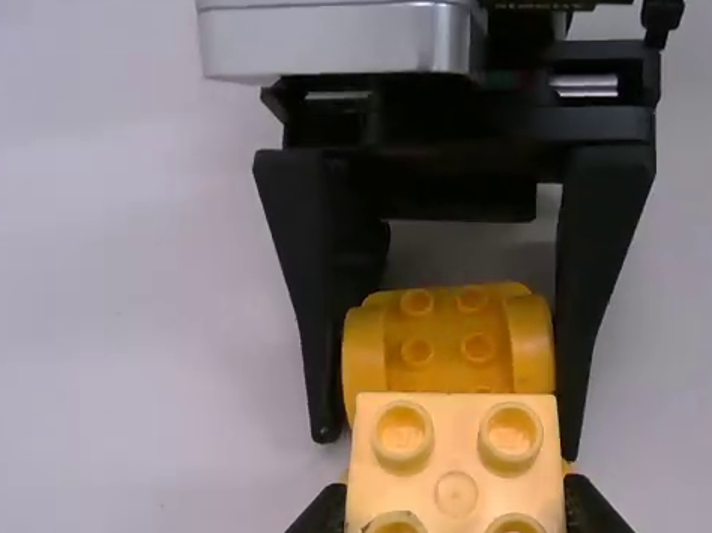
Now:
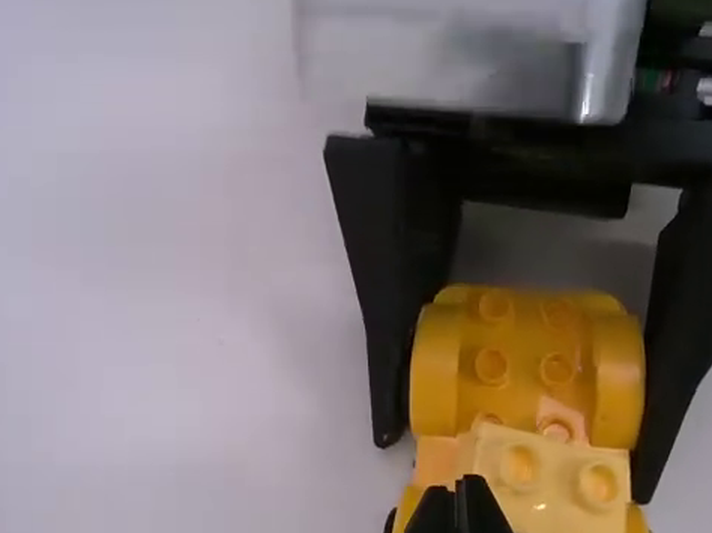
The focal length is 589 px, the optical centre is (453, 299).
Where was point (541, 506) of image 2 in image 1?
[464, 453]
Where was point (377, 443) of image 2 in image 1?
[316, 438]
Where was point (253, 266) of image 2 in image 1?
[193, 304]
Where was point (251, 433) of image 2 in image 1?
[198, 453]
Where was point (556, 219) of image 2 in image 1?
[471, 231]
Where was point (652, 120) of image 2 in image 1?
[515, 105]
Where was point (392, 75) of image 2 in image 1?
moved
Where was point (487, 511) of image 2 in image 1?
on the gripper
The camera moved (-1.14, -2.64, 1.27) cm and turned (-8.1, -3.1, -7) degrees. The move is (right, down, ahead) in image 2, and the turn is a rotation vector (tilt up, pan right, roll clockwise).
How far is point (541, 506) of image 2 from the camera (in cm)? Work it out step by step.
Same point in image 1: (464, 453)
Lens distortion: small
With the camera's turn undone = (464, 453) rotated by (8.1, 3.1, 7) degrees = (482, 369)
Parallax in y = 369 − 506 = -137 px
Pixels from centre = 369 − 299 = 70 px
Depth = (focal length × move down − pixels from centre × move ahead) ÷ parallax = (589 × (-2.64) − 70 × 1.27) ÷ (-137) = (-1554.96 − 88.9) ÷ (-137) = -1643.86 ÷ (-137) = 12.0 cm
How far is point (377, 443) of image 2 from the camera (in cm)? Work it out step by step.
Same point in image 1: (316, 438)
Lens distortion: small
With the camera's turn undone = (316, 438) rotated by (8.1, 3.1, 7) degrees = (341, 336)
Parallax in y = 336 − 443 = -107 px
Pixels from centre = 336 − 299 = 37 px
Depth = (focal length × move down − pixels from centre × move ahead) ÷ parallax = (589 × (-2.64) − 37 × 1.27) ÷ (-107) = (-1554.96 − 46.99) ÷ (-107) = -1601.95 ÷ (-107) = 15.0 cm
